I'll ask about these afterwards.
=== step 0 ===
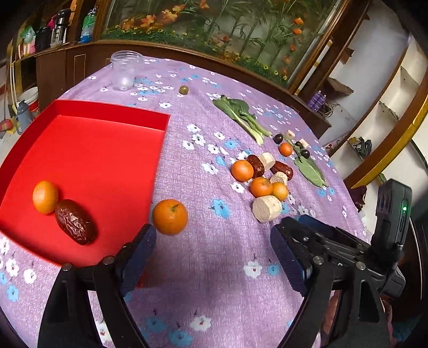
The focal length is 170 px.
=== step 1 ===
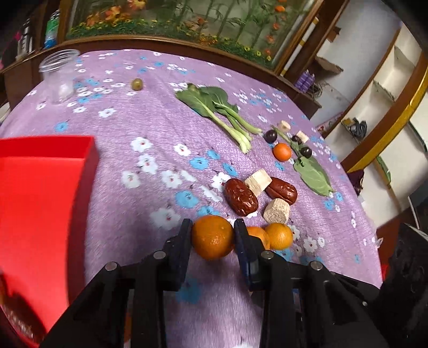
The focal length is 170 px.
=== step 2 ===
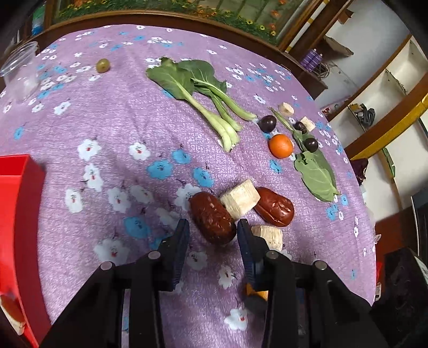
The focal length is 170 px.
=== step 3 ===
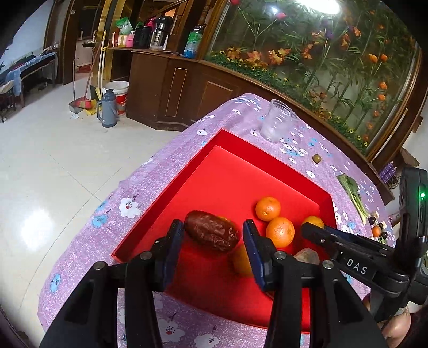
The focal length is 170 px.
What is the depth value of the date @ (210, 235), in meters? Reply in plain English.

0.131 m.

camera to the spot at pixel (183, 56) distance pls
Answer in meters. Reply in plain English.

The camera is 1.068 m from the spot at pixel (183, 56).

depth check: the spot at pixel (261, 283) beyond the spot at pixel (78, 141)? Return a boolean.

False

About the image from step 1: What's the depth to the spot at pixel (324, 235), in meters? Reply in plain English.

I'd say 0.212 m.

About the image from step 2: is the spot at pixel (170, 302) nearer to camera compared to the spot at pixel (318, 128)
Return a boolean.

True

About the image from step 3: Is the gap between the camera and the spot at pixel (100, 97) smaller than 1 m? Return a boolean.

False

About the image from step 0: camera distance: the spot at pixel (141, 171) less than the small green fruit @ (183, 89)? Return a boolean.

True

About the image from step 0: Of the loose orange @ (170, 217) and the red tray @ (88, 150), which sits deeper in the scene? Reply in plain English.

The red tray, it's more distant.

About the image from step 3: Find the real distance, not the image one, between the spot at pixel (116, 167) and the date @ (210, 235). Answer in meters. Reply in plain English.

roughly 1.194 m

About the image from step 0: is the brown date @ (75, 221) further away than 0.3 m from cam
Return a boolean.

False

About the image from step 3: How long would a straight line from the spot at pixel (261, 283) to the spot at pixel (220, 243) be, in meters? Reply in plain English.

0.067 m

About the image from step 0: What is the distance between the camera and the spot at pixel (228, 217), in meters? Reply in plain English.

0.207 m from the camera.

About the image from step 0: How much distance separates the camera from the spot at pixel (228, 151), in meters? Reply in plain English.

That's 0.292 m.

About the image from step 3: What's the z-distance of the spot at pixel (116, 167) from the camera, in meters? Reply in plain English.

I'd say 1.073 m.

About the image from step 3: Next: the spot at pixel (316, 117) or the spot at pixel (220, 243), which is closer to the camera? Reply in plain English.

That would be the spot at pixel (220, 243).

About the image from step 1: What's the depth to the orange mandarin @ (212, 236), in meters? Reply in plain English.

That's 0.107 m.

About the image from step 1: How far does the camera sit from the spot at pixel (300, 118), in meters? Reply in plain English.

About 0.499 m from the camera.

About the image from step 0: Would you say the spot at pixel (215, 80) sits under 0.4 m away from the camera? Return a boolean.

False

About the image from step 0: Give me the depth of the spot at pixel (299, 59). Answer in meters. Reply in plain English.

It's about 1.067 m away.

